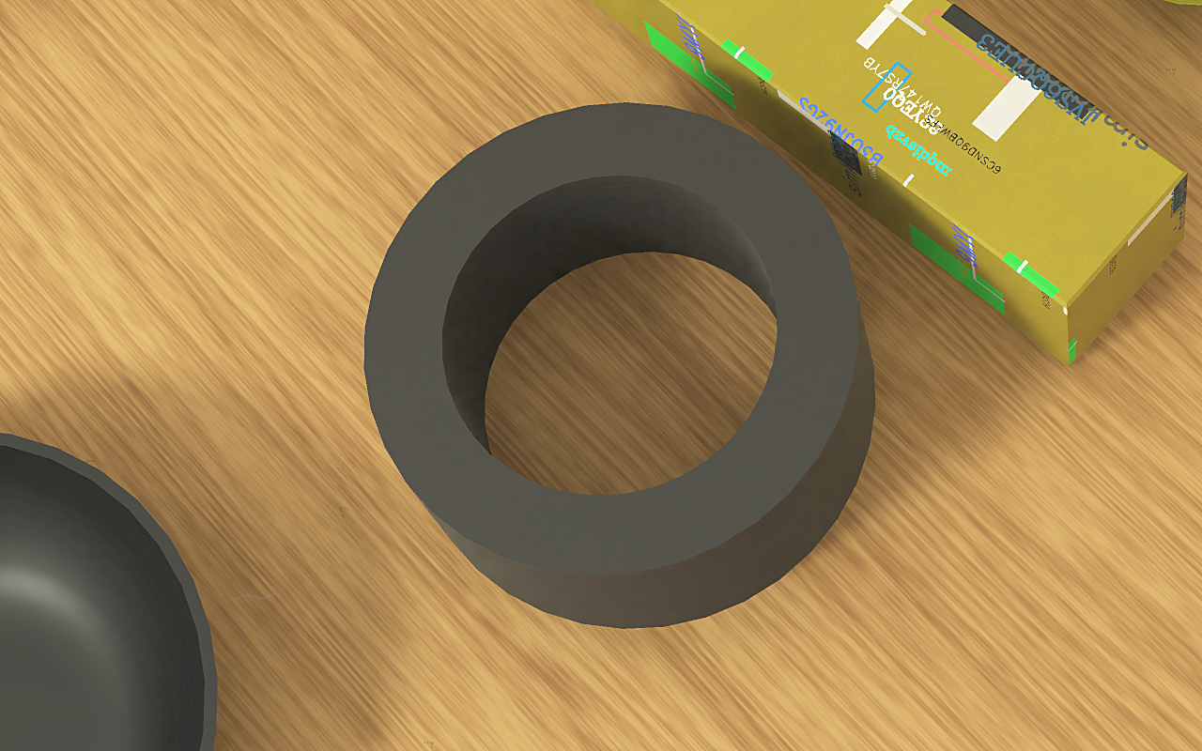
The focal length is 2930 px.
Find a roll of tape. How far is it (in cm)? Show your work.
Position in the image: (565, 223)
Edge pixels: (557, 111), (677, 623)
Size in the image = √((677 - 557)² + (623 - 111)²) = 526 px
Actual size ≈ 12.1 cm
Depth = focal length × actual size / size in the image = 2930 × 12.1 / 526 = 67.4 cm
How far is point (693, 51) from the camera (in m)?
0.703
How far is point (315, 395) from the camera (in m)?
0.715
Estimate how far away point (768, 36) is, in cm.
68.0
